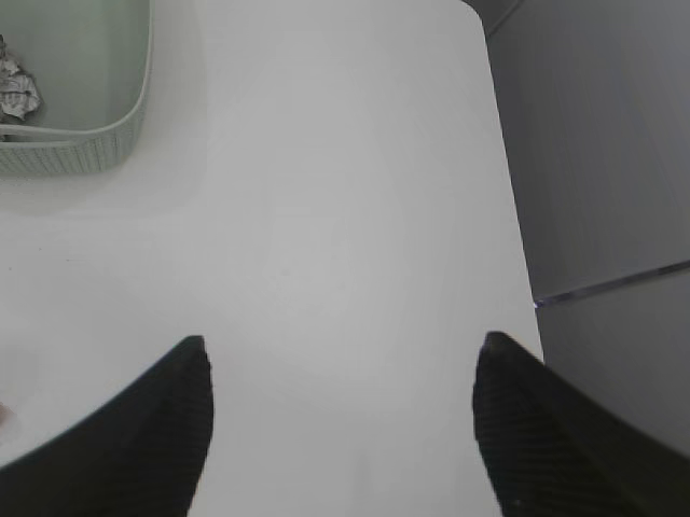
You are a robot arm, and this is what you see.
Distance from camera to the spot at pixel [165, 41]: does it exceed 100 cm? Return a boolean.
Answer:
false
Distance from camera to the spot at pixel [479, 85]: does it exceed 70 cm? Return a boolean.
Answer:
false
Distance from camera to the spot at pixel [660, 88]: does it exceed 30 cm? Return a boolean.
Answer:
true
